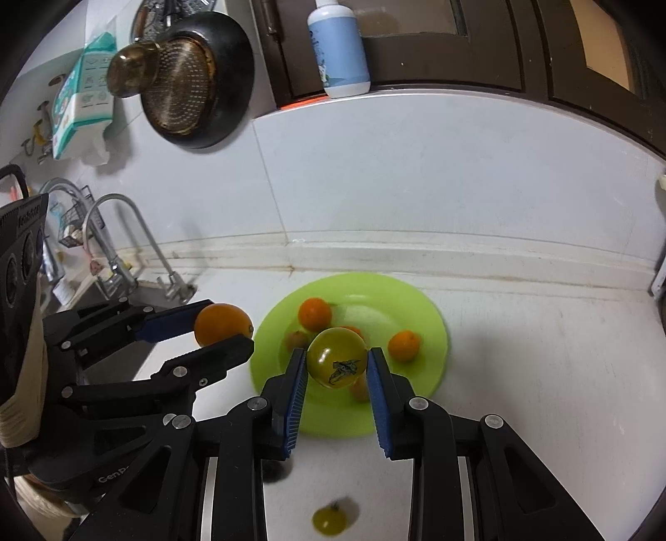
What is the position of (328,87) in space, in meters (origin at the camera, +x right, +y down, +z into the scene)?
(-0.010, -0.237, 0.238)

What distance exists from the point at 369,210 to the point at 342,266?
3.89 inches

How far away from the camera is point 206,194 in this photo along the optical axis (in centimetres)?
37.7

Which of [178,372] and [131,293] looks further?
[131,293]

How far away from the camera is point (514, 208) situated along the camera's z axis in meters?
0.258

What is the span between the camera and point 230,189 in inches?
14.17

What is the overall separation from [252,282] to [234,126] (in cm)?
24.9

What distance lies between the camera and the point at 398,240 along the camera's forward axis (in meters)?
0.347

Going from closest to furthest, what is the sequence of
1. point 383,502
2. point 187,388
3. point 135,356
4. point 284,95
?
1. point 187,388
2. point 383,502
3. point 284,95
4. point 135,356

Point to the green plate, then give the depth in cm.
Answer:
[429,321], 26.8 cm

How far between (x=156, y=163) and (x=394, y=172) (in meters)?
0.422

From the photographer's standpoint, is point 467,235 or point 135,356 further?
point 135,356

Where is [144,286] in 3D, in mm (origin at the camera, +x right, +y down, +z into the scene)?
(-492, 0, 520)

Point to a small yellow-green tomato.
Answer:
(330, 520)

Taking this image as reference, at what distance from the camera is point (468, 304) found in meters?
0.298

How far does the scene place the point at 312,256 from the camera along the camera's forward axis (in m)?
0.391

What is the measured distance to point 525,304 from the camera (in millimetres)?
274

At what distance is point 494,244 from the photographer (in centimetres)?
30.0

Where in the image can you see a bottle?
(339, 46)

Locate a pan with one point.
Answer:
[196,79]

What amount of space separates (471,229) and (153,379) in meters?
0.354
